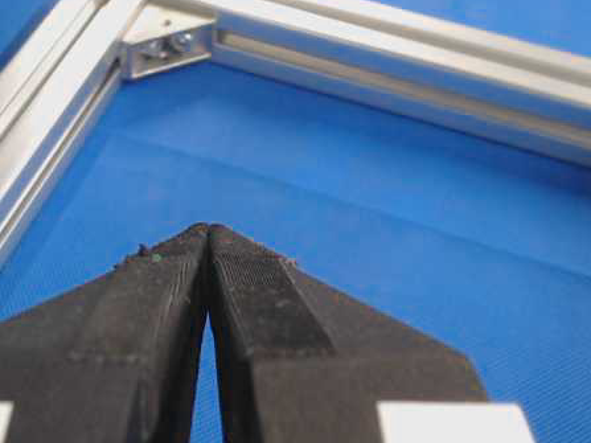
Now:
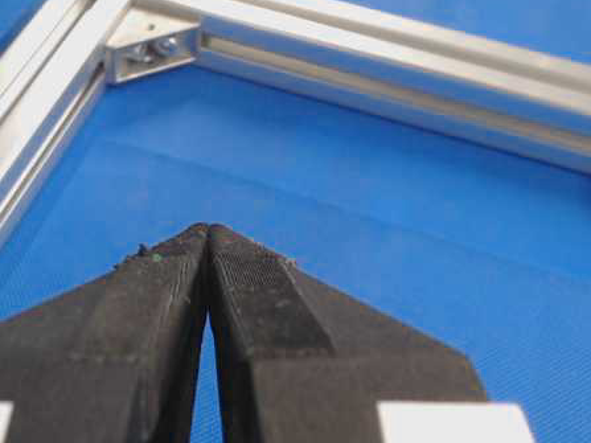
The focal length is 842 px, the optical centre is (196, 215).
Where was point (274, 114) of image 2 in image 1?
[291, 111]
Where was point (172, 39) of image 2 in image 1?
[188, 35]
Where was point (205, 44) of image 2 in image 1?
[222, 40]
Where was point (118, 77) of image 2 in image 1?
[134, 73]
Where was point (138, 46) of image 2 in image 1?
[153, 42]
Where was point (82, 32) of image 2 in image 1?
[98, 28]
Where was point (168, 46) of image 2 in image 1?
[184, 42]
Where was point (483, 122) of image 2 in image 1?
[503, 120]
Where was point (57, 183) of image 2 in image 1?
[72, 180]
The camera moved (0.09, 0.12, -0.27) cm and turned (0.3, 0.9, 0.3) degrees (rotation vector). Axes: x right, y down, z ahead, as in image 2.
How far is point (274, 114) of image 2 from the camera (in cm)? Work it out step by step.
Match in image 1: (291, 111)
Lens distortion: small
With the camera's turn undone = (291, 111) rotated by (-0.3, -0.9, -0.3) degrees = (277, 115)
Shift in x = 277 − 274 = 3 px, too small to triangulate
Depth ≈ 33.7 cm
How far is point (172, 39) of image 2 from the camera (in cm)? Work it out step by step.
Match in image 1: (188, 35)
Lens distortion: small
With the camera's turn undone = (188, 35) rotated by (-0.3, -0.9, -0.3) degrees = (174, 40)
Shift in x = 174 − 172 = 2 px, too small to triangulate
Depth ≈ 33.4 cm
